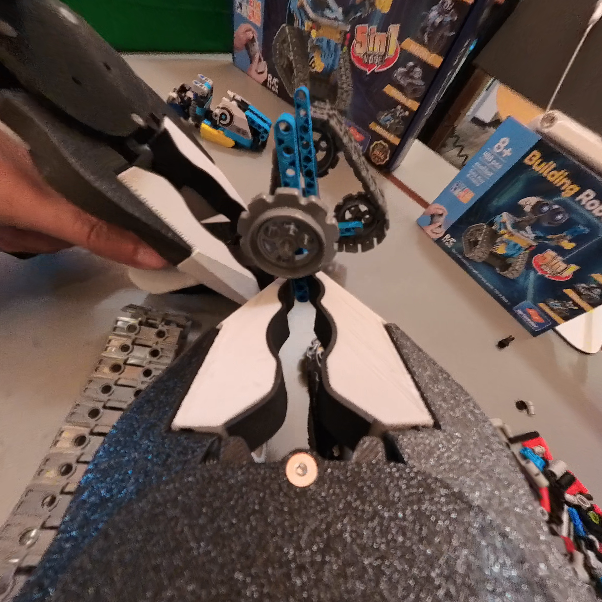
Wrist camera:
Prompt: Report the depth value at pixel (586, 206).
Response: Roughly 22.5 cm.

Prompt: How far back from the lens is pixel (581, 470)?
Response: Roughly 20.9 cm.

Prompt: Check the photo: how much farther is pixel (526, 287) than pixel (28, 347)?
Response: Roughly 11.5 cm.

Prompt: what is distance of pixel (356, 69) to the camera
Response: Roughly 32.6 cm.

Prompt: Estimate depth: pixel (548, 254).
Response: Roughly 25.3 cm.

